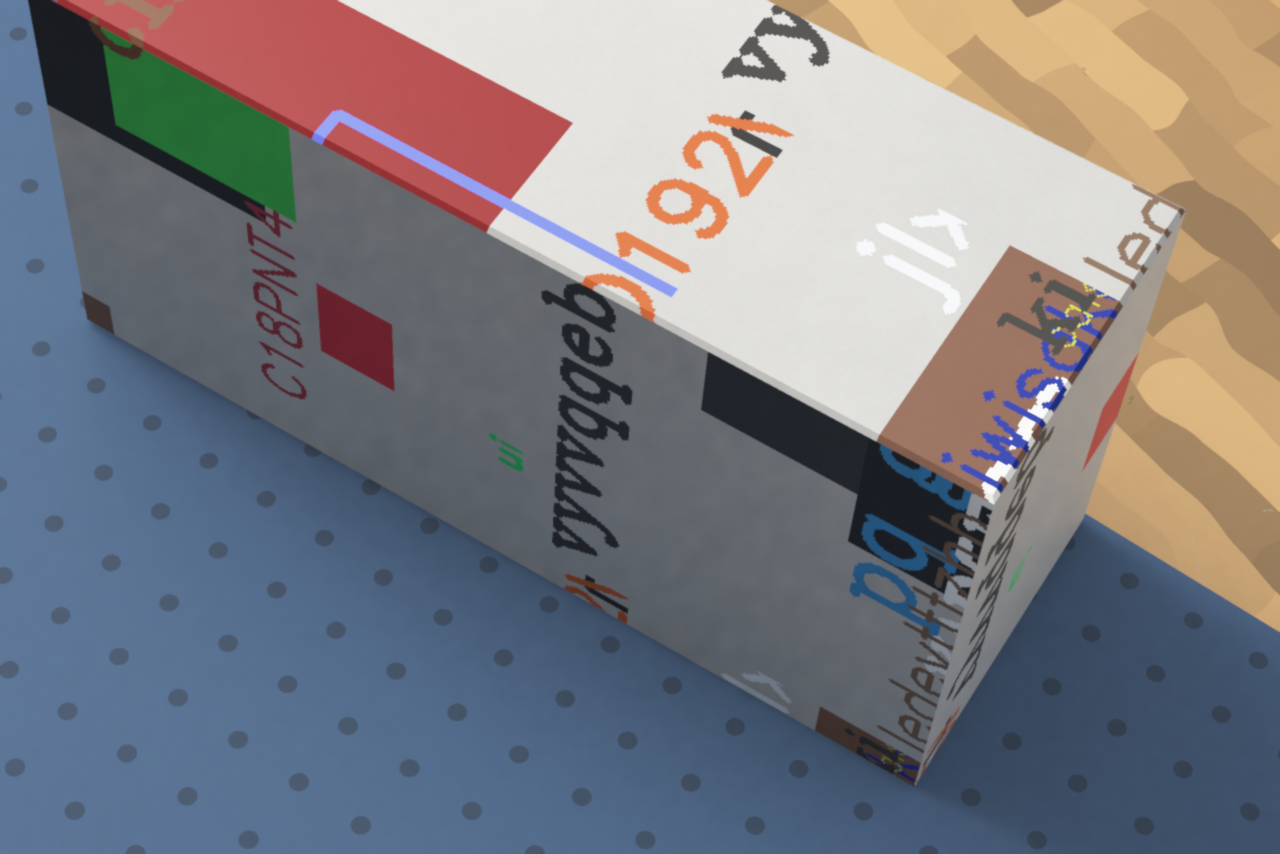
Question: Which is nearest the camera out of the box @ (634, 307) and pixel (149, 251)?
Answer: box @ (634, 307)

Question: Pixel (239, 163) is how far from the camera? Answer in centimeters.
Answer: 47.6

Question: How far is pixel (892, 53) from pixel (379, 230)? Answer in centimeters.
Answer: 15.9

